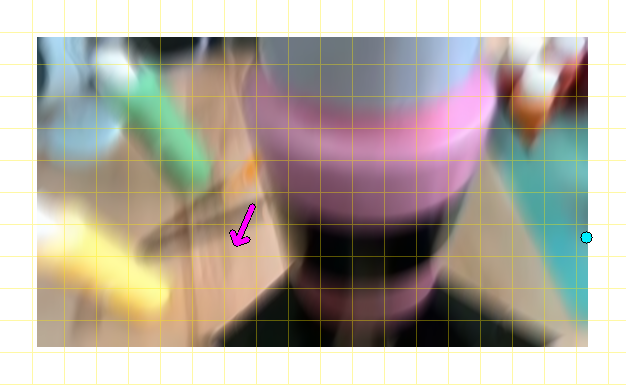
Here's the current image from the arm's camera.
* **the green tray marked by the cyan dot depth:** 36 cm
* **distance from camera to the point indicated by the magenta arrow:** 42 cm
